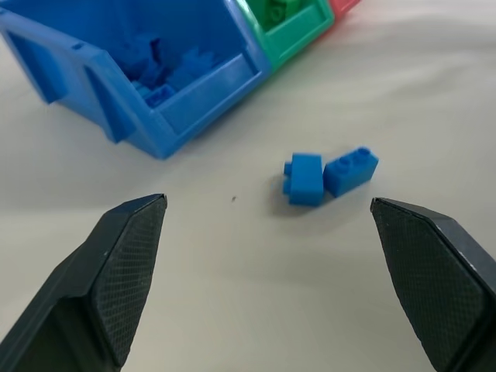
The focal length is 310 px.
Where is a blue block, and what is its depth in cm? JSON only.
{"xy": [350, 170], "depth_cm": 18.8}
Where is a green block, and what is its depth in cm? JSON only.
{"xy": [284, 25], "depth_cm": 26.5}
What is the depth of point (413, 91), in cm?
26.8
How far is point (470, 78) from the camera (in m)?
0.277
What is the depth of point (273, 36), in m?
0.255
